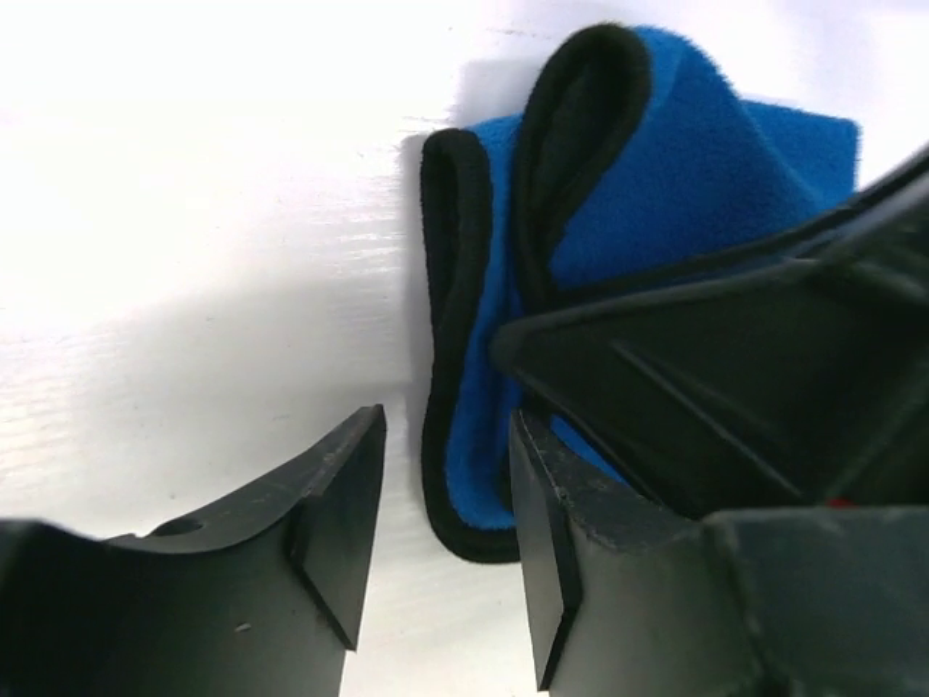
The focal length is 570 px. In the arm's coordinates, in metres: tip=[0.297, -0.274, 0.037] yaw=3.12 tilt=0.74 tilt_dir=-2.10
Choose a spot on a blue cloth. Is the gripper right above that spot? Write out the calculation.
Blue cloth: pixel (717, 170)
Spot straight below the gripper: (421, 396)
Error right in the picture ~ 0.082 m
Error up in the picture ~ 0.064 m
Picture right, in the arm's axes = (cos(yaw), sin(yaw)) = (cos(3.12), sin(3.12)) = (-1.000, 0.022)
Picture up, in the arm's axes = (-sin(yaw), cos(yaw)) = (-0.022, -1.000)
Move = error right * picture right + error up * picture up = 0.082 * (-1.000, 0.022) + 0.064 * (-0.022, -1.000) = (-0.083, -0.062) m
Goal = tip + move = (0.297, -0.274) + (-0.083, -0.062) = (0.214, -0.336) m
Distance to move = sqrt((-0.083)**2 + (-0.062)**2) = 0.104 m
Lined up (within 0.02 m)? 0.104 >= 0.02, so no
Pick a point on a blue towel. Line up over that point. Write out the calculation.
Blue towel: pixel (633, 167)
Spot straight below the gripper: (421, 396)
Error right in the picture ~ 0.058 m
Error up in the picture ~ 0.064 m
Picture right, in the arm's axes = (cos(yaw), sin(yaw)) = (cos(3.12), sin(3.12)) = (-1.000, 0.022)
Picture up, in the arm's axes = (-sin(yaw), cos(yaw)) = (-0.022, -1.000)
Move = error right * picture right + error up * picture up = 0.058 * (-1.000, 0.022) + 0.064 * (-0.022, -1.000) = (-0.059, -0.063) m
Goal = tip + move = (0.297, -0.274) + (-0.059, -0.063) = (0.238, -0.337) m
Distance to move = sqrt((-0.059)**2 + (-0.063)**2) = 0.086 m
Lined up already (within 0.02 m)? 0.086 >= 0.02, so no
